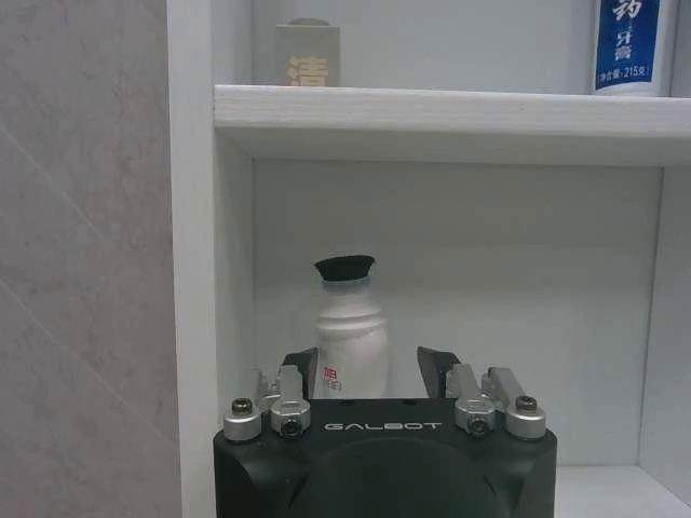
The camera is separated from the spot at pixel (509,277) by 0.28 m.
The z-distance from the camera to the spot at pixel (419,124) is 0.17 m.
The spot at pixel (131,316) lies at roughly 0.28 m from the camera.
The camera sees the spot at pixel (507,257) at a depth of 0.28 m.
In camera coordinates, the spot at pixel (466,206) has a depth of 0.27 m.
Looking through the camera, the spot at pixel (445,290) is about 0.28 m away.
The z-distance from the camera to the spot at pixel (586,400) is 0.29 m.
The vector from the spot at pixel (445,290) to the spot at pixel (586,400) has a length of 0.13 m.
